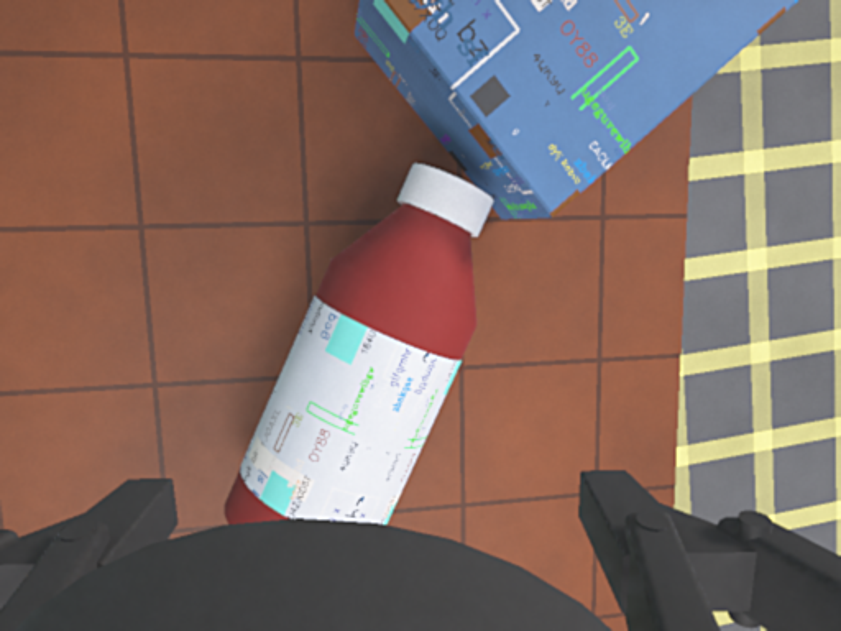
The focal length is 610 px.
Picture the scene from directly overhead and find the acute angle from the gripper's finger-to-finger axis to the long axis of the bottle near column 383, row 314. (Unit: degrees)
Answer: Approx. 64 deg
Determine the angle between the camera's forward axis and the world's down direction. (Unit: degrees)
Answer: Approx. 12 deg
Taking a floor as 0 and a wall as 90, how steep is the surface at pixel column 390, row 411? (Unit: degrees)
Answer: Approx. 15 deg
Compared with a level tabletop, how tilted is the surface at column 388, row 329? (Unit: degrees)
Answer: Approx. 9 deg
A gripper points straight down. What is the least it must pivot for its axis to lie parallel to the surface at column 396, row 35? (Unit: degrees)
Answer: Approx. 0 deg
